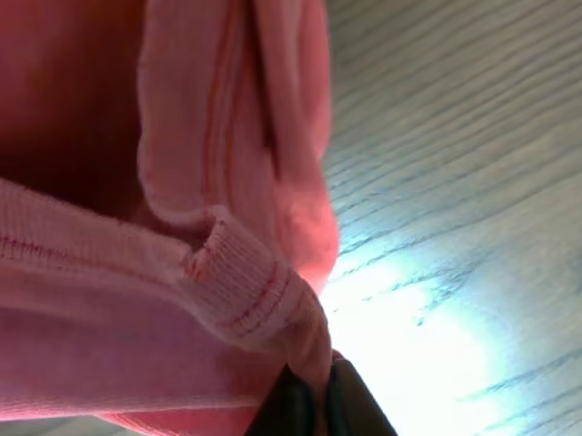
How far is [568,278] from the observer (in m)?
0.18

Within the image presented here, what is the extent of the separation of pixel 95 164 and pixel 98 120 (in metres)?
0.01

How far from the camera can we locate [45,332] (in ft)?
0.44

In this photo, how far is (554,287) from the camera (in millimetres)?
184

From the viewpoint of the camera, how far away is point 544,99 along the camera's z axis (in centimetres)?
16.4

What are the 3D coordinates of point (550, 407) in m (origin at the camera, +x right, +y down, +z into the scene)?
(0.118, 0.086, 0.199)

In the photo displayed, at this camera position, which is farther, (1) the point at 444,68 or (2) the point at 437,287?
(2) the point at 437,287

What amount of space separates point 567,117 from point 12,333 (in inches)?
7.83

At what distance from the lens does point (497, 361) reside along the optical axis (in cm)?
19.2

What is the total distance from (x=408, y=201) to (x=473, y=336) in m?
0.07

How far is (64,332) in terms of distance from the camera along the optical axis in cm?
13.3

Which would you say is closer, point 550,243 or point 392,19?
point 392,19

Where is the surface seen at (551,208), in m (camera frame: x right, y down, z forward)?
(0.103, -0.004, 0.175)

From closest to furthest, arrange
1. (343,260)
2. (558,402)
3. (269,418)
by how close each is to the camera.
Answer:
(269,418) → (343,260) → (558,402)

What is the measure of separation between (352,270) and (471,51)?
0.09m

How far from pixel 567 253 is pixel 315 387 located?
5.82 inches

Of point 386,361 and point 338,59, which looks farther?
point 386,361

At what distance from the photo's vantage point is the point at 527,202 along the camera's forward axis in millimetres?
174

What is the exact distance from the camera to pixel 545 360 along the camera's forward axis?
19.3cm

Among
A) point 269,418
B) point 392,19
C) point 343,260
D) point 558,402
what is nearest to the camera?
point 269,418

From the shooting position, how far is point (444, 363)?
19.1 centimetres

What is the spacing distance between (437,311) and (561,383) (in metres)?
0.07

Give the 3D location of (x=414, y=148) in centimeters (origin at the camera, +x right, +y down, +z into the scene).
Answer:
(4.6, -2.6, 16.7)
